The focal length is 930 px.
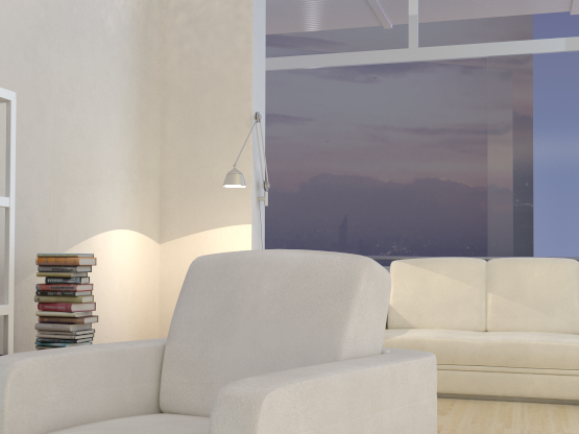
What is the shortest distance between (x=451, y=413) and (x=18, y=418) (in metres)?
3.28

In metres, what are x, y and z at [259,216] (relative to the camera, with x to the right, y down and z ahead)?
(-0.22, 0.00, 6.81)

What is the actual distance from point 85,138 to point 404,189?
9.61 meters

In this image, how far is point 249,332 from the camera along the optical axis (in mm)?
2568

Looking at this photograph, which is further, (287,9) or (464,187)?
(464,187)

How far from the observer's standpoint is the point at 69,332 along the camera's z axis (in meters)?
4.56

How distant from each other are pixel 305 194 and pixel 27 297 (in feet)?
30.3

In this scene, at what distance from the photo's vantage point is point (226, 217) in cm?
666

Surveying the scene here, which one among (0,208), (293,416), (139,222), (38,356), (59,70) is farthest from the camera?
(139,222)

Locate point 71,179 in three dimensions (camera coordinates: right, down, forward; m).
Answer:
(-1.30, -0.22, 5.44)

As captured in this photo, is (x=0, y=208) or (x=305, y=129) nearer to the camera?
(x=0, y=208)

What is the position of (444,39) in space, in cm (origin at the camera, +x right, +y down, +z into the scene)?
(256, -295, 1571)

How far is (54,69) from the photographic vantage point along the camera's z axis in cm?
525

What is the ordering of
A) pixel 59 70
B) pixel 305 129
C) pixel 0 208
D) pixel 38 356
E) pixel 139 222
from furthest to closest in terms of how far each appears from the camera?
pixel 305 129
pixel 139 222
pixel 59 70
pixel 0 208
pixel 38 356

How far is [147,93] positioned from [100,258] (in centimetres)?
140

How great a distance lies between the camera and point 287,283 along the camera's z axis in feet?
8.46

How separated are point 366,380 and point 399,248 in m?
12.6

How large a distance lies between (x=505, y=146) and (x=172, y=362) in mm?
6595

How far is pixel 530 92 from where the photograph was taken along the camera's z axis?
874cm

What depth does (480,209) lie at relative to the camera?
50.4 feet

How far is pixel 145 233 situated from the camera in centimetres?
653

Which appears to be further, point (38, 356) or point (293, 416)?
point (38, 356)

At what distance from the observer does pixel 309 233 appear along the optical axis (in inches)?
550
